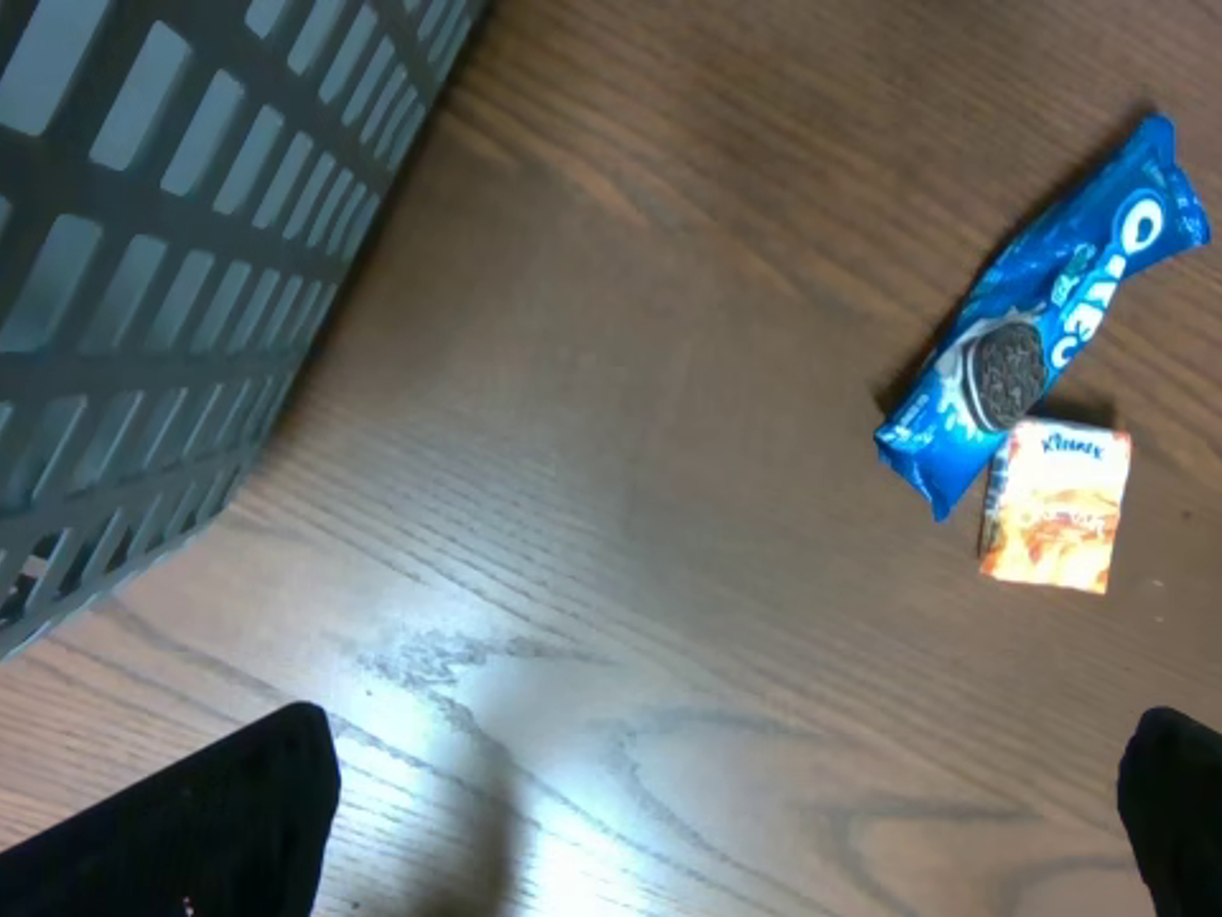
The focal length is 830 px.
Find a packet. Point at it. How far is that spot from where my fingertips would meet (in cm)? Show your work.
Where the fingertips would meet: at (714, 753), depth ≈ 9.5 cm
Packet: at (1129, 220), depth ≈ 33.8 cm
Forward = object depth - fingertip depth = 33.8 - 9.5 = 24.3 cm
Right of the fingertips ≈ 16.8 cm
Down from the fingertips ≈ -13.3 cm
Total distance = √(forward² + right² + down²) = √(24.3² + 16.8² + (-13.3)²) = 32.4 cm
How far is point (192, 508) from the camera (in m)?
0.29
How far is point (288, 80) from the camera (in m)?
0.20
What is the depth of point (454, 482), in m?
0.36
